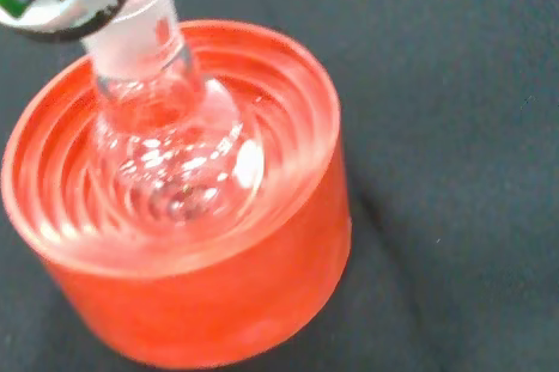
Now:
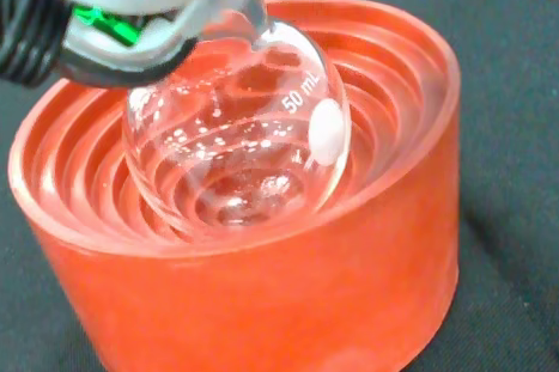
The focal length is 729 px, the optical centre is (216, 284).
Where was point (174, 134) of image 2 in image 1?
[132, 157]
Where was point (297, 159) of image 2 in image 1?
[223, 179]
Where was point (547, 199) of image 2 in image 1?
[421, 185]
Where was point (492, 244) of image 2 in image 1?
[376, 223]
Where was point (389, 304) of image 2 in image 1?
[288, 284]
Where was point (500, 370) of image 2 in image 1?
[370, 323]
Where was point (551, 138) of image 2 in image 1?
[432, 130]
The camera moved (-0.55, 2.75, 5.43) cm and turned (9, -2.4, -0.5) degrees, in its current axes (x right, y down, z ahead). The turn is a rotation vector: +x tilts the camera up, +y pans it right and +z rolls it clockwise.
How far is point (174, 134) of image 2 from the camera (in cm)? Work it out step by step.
In image 1: (132, 157)
Lens distortion: small
Without the rotation = (132, 157) rotated by (-9, 2.4, 0.5) degrees = (164, 272)
Shift in y = 272 − 134 = 138 px
Pixels from centre = 272 − 284 = -12 px
Depth = (focal length × move down − pixels from centre × move ahead) ÷ shift = (729 × 2.75 − (-12) × 5.43) ÷ 138 = (2004.75 − (-65.16)) ÷ 138 = 2069.91 ÷ 138 = 15.0 cm
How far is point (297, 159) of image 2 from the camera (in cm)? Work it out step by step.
In image 1: (223, 179)
Lens distortion: small
Without the rotation = (223, 179) rotated by (-9, 2.4, 0.5) degrees = (254, 294)
Shift in y = 294 − 159 = 135 px
Pixels from centre = 294 − 284 = 10 px
Depth = (focal length × move down − pixels from centre × move ahead) ÷ shift = (729 × 2.75 − 10 × 5.43) ÷ 135 = (2004.75 − 54.3) ÷ 135 = 1950.45 ÷ 135 = 14.4 cm
